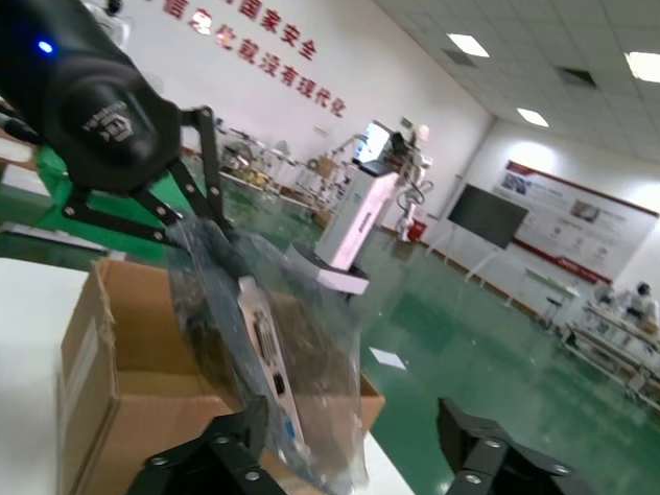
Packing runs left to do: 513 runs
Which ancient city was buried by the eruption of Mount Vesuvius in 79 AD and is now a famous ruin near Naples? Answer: Pompeii
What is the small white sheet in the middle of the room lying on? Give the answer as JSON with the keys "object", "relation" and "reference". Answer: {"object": "small white sheet", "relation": "on", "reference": "green floor"}
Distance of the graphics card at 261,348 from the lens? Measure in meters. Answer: I'd estimate 0.22 m.
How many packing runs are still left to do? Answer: 513 runs
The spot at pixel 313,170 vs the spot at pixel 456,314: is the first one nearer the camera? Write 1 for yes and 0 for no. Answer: 0
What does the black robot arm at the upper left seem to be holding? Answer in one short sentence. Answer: It seems to be holding a shiny, see-through grey plastic bag with an item inside.
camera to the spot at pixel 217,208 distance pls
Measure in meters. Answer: 0.27 m from the camera.
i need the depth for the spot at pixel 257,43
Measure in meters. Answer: It's roughly 5.50 m from the lens.
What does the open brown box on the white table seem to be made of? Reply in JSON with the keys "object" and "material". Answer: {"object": "open brown box", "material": "cardboard"}
